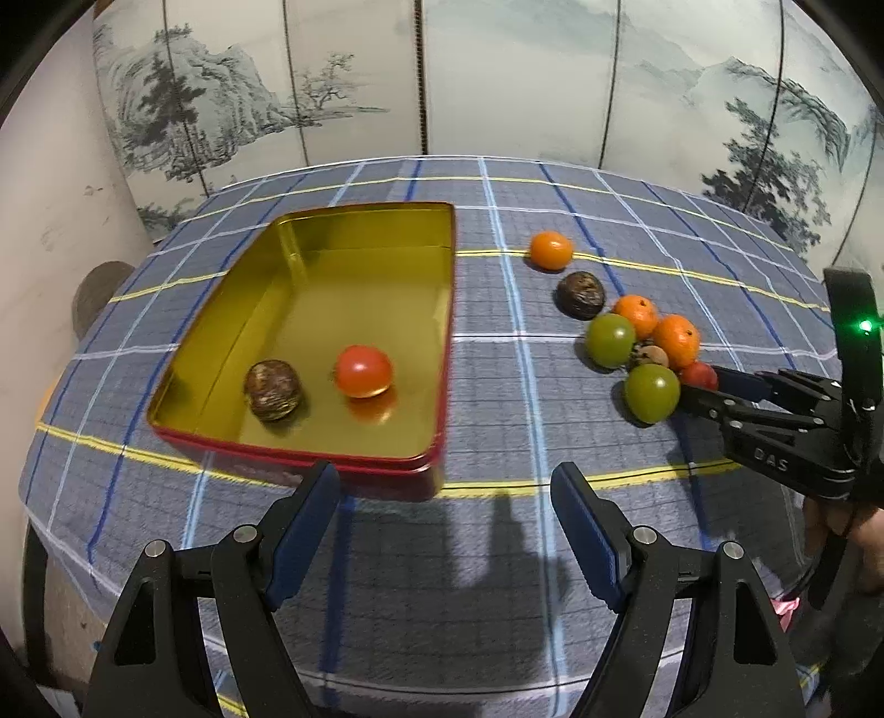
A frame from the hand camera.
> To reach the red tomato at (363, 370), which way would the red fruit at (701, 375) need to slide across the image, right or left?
Left.
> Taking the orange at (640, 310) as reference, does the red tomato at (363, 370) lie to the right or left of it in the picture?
Left.
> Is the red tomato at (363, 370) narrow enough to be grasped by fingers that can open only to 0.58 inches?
No.
